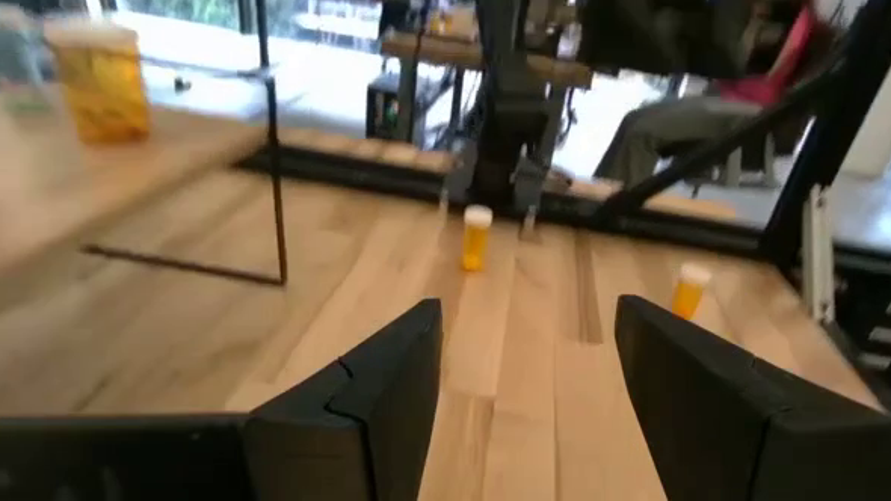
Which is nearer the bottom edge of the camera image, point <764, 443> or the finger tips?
point <764, 443>

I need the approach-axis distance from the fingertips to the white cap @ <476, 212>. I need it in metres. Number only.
0.369

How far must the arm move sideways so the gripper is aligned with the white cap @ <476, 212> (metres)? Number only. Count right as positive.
-0.019

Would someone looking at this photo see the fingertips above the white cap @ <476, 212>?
no

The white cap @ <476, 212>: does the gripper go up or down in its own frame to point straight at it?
down

